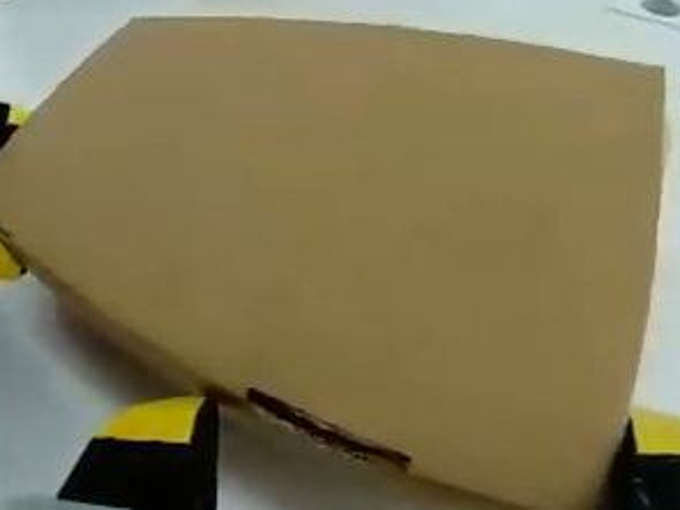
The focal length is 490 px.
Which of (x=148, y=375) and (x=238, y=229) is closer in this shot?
(x=238, y=229)

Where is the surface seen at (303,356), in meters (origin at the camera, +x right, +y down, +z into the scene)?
(-0.008, 0.022, 0.106)

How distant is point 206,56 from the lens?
189 mm

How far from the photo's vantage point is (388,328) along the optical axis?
10.4 cm

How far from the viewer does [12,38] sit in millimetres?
635

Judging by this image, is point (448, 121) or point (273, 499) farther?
point (273, 499)

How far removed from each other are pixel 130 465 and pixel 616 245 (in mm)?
116

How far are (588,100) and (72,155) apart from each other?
0.194 metres

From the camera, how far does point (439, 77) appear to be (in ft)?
0.476

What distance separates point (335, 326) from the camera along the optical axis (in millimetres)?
108

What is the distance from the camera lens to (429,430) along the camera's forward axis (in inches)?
3.55

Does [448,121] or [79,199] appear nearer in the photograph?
[448,121]

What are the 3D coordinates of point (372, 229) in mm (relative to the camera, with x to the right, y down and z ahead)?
(8, -6, 120)

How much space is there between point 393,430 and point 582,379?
0.039 meters

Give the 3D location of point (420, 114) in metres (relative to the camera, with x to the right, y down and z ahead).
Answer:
(0.024, -0.041, 0.138)

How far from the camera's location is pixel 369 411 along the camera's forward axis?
9.5cm

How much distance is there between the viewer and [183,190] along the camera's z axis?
0.478 ft

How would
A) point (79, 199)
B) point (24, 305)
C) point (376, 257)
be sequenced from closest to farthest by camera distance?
1. point (376, 257)
2. point (79, 199)
3. point (24, 305)

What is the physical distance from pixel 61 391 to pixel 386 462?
21.6 centimetres

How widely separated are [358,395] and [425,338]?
19mm

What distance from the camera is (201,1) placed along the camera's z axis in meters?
0.474

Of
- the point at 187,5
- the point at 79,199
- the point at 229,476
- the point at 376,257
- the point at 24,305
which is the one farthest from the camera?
the point at 187,5

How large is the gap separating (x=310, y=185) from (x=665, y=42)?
0.316m
